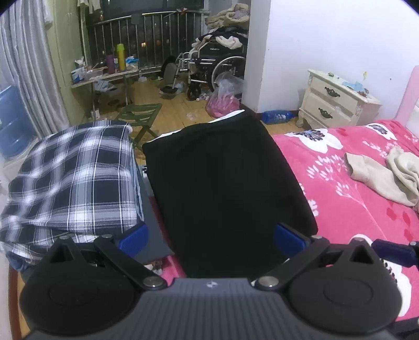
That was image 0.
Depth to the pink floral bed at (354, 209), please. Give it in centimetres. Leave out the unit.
38.2
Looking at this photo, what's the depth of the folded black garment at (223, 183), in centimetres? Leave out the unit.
30.1
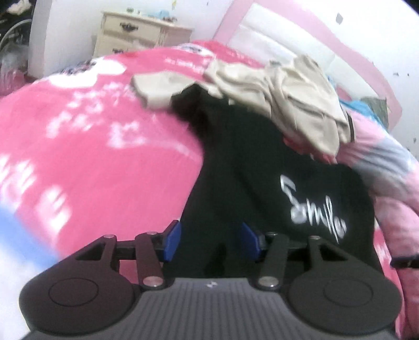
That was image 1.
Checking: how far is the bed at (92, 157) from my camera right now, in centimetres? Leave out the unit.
18.3
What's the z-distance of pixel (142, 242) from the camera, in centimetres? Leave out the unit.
9.0
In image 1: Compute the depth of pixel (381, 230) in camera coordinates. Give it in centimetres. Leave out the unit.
39.9
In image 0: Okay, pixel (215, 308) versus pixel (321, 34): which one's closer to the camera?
pixel (215, 308)
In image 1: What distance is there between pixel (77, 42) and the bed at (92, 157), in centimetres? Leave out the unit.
144.4
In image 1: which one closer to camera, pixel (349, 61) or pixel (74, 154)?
pixel (74, 154)
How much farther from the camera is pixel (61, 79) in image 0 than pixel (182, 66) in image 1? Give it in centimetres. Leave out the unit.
46.4
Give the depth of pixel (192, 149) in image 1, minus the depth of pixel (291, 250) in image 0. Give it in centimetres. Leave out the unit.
15.8
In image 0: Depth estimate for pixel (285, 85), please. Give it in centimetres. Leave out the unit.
145.1
